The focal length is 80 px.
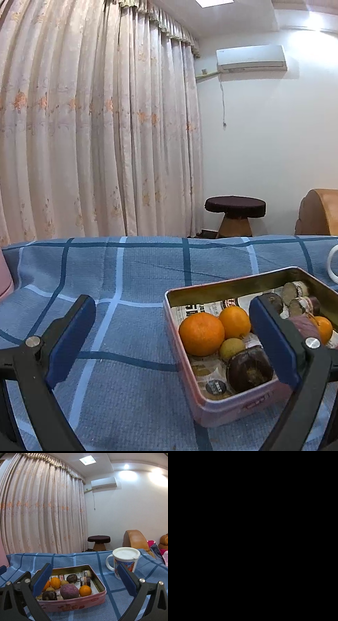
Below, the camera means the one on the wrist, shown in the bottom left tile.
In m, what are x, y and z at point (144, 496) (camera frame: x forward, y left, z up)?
(1.627, -1.826, 1.264)

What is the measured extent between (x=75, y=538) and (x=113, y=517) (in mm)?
1321

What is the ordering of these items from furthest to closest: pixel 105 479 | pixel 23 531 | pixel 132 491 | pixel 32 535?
pixel 105 479, pixel 132 491, pixel 32 535, pixel 23 531

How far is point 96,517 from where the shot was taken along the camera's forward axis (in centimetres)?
253.4

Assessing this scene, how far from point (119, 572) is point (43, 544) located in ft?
4.714

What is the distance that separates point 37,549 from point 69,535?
90.4cm

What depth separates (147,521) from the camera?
1.753 metres

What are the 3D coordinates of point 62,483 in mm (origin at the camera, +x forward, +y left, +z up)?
(1580, 535, 1338)

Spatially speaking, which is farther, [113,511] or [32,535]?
[113,511]

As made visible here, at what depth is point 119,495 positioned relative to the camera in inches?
79.77

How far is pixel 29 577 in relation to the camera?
11.5 cm

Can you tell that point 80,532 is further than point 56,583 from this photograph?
Yes

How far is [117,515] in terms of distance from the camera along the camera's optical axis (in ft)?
7.238

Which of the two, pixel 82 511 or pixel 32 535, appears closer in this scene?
pixel 32 535

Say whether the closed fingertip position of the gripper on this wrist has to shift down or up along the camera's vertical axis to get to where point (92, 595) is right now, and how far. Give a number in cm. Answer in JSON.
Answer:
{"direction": "down", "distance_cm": 8.1}

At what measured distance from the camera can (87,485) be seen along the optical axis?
95.30 inches

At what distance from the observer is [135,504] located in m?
1.854

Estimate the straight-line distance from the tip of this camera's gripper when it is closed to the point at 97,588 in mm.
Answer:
144

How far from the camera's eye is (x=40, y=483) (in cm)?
108.9

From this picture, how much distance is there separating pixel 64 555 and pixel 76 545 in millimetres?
1874

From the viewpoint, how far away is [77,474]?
6.478ft

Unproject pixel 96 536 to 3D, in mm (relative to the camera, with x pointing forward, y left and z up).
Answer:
(2258, -369, 10)

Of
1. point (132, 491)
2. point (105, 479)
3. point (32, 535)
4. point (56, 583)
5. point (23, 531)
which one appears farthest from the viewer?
point (105, 479)

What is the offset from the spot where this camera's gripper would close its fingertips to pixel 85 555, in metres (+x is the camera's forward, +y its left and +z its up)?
(0.222, -0.003, -0.039)

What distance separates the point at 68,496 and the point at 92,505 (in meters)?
0.982

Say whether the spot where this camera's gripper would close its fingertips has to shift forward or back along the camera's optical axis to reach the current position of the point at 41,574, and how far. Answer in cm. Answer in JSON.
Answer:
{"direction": "back", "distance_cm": 5.3}

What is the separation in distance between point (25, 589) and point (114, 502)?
2.593m
